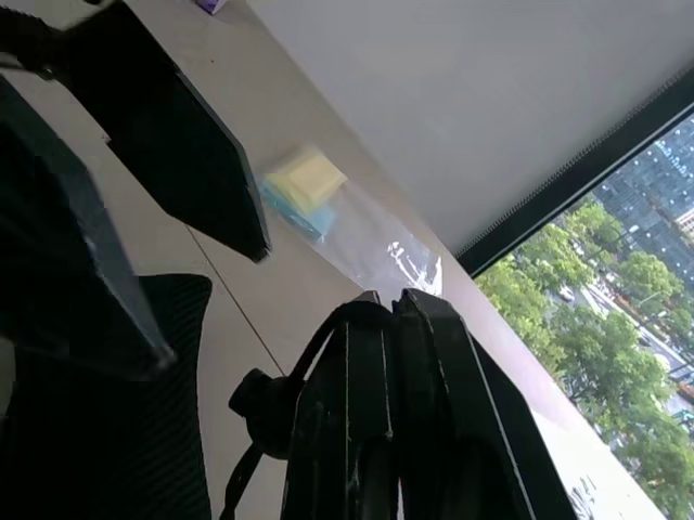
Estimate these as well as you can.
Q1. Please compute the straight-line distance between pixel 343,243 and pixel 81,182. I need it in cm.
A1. 37.4 centimeters.

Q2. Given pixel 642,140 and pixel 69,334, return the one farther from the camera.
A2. Pixel 642,140.

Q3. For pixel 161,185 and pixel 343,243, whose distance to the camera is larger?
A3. Pixel 343,243.

